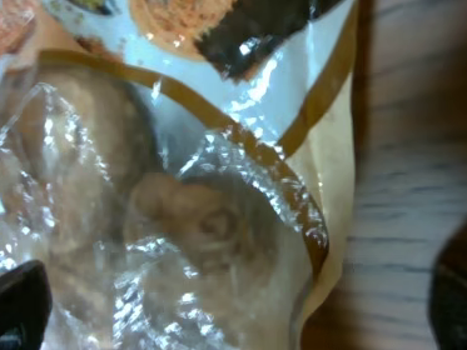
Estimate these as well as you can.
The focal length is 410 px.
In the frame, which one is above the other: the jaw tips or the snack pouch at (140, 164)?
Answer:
the snack pouch at (140, 164)
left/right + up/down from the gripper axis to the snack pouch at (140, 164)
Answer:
left by 23 millimeters, then up by 26 millimeters
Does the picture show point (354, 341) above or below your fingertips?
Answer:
below
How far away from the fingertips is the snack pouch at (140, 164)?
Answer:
roughly 36 millimeters
